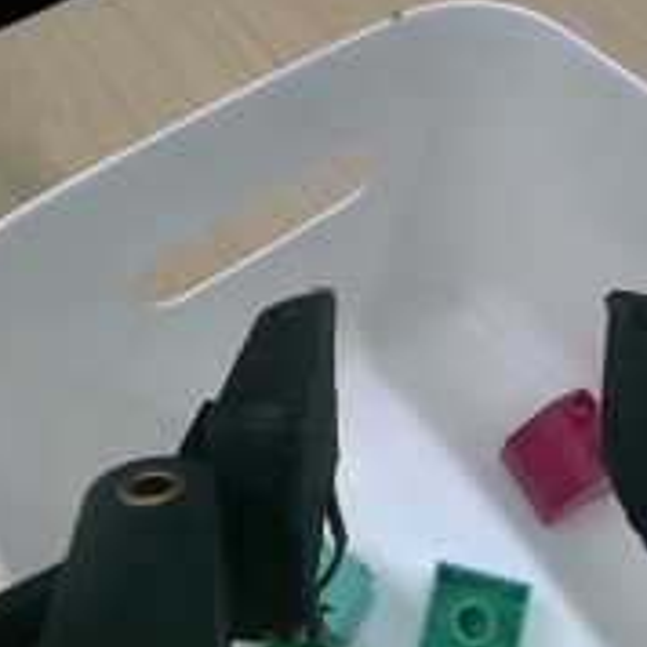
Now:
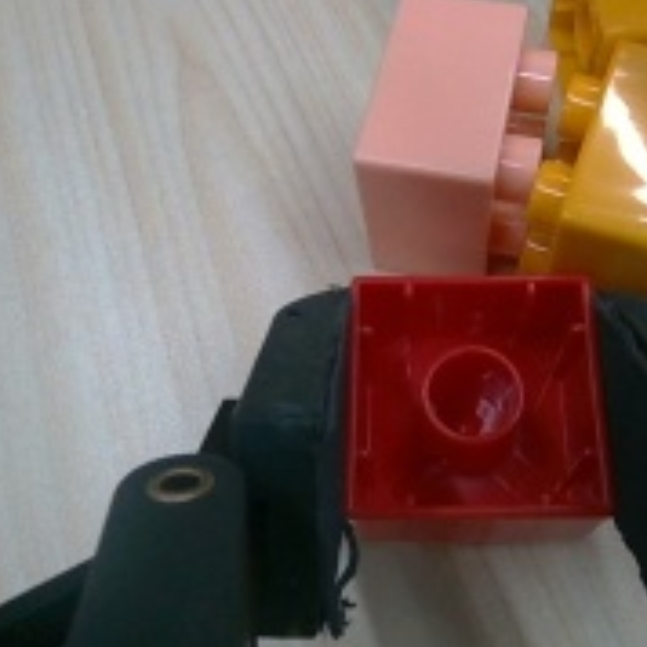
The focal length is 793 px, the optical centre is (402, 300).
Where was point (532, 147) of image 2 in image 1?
out of view
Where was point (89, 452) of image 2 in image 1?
out of view
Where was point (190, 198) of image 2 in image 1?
out of view
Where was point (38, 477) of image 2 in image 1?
out of view
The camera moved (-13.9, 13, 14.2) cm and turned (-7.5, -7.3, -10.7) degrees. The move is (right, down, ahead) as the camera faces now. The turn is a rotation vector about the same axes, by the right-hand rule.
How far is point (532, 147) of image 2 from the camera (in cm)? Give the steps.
Match in image 1: out of view, so can't triangulate
Depth by eye ≈ 10.7 cm
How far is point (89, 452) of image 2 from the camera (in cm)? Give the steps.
Match in image 1: out of view, so can't triangulate
Depth by eye ≈ 12.3 cm
